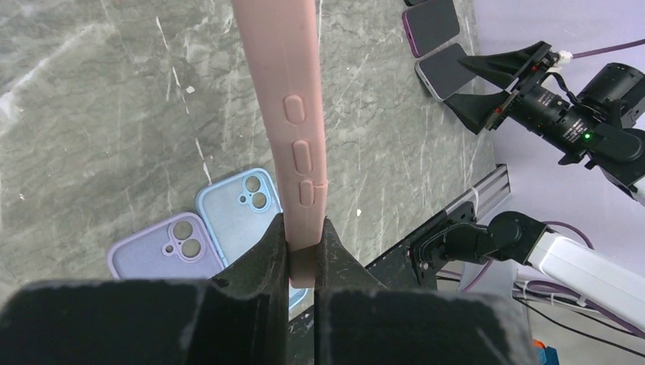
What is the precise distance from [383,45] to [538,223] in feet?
1.050

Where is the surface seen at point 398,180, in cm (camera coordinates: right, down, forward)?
(11.1, -0.6, 47.7)

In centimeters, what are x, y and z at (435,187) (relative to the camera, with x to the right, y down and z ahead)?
(18.8, 0.5, 54.2)

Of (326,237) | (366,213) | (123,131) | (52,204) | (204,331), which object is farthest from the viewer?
(366,213)

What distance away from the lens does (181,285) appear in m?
0.037

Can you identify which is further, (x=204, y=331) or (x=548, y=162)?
(x=548, y=162)

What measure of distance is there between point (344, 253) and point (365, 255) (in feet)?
1.137

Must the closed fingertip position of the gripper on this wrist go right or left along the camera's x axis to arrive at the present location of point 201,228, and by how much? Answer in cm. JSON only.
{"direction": "left", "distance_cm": 10.0}

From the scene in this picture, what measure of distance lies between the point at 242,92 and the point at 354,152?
0.532ft

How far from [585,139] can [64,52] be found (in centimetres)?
55.4

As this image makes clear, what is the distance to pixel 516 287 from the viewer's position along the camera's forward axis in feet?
2.471

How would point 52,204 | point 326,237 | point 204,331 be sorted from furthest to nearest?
point 52,204, point 326,237, point 204,331

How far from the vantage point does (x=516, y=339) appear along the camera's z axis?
0.102ft

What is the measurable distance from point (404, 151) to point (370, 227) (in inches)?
5.06

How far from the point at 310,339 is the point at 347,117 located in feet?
0.874

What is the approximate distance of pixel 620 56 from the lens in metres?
0.531

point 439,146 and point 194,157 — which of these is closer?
point 194,157

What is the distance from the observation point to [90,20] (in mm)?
239

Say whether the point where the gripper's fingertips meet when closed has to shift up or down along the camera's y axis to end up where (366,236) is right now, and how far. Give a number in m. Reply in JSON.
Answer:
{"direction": "down", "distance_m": 0.051}

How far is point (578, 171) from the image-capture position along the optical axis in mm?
630

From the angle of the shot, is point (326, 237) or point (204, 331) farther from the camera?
point (326, 237)

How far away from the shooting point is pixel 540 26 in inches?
23.58

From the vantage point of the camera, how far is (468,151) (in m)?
0.617

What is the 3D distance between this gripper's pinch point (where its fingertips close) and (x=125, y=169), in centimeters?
18.4

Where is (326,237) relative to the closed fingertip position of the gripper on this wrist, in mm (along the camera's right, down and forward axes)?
(8, 1, -36)

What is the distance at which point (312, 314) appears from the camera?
0.375 m

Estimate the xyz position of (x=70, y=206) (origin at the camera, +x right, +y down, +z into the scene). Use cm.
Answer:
(-18.0, 1.6, 23.3)
